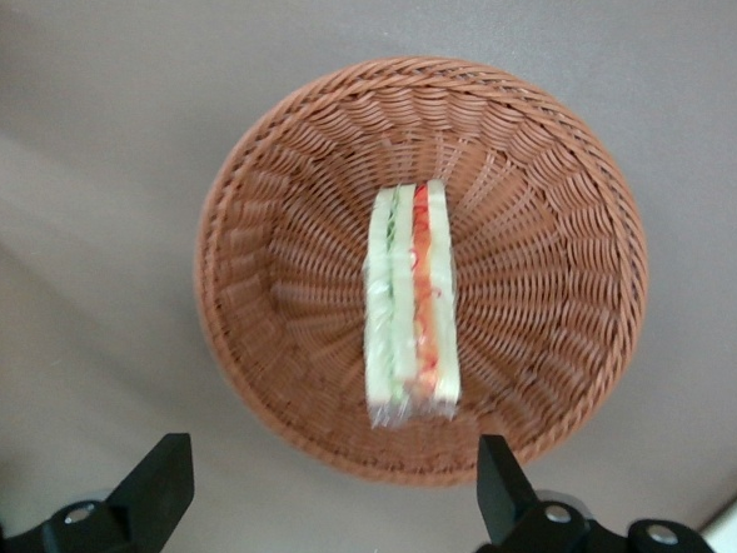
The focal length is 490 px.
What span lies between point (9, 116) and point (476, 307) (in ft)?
1.290

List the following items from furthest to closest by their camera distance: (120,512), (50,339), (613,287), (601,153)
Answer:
(50,339)
(613,287)
(601,153)
(120,512)

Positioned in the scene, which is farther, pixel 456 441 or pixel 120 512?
pixel 456 441

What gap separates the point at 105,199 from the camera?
396 millimetres

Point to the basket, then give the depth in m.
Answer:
[272, 293], 0.380 m

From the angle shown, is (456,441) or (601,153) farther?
(456,441)

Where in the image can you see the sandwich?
(411, 304)

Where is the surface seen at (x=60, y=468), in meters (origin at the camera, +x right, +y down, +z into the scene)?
(-0.315, 0.196, 0.493)

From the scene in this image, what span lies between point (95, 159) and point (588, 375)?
402 mm

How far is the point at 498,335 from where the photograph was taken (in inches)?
14.21

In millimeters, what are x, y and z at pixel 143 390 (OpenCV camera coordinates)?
(-208, 106, 447)

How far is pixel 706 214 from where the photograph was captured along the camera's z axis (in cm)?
32.5

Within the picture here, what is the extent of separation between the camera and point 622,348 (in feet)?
1.010

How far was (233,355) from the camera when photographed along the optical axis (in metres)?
0.353

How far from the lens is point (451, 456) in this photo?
36.2cm

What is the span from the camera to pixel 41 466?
49.6 cm

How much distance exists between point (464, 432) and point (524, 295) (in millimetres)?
115

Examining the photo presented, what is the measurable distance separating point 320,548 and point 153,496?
40.6cm

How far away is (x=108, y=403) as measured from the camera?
45.8cm
